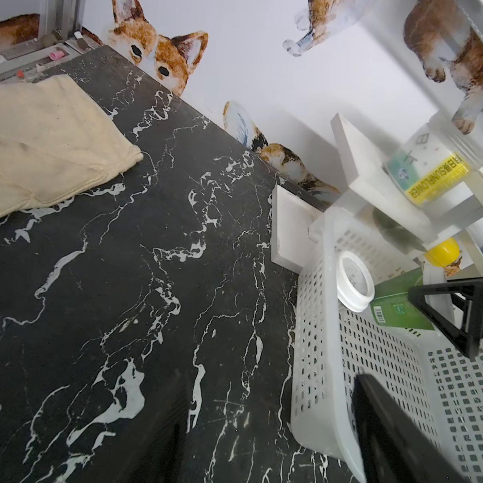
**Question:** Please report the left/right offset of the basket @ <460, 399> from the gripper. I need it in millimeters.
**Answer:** 276 millimetres to the right.

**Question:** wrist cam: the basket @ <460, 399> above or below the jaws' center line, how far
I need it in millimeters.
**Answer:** Estimate: 294 millimetres down.

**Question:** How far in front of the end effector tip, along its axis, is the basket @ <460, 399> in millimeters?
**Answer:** The basket @ <460, 399> is 190 millimetres ahead.

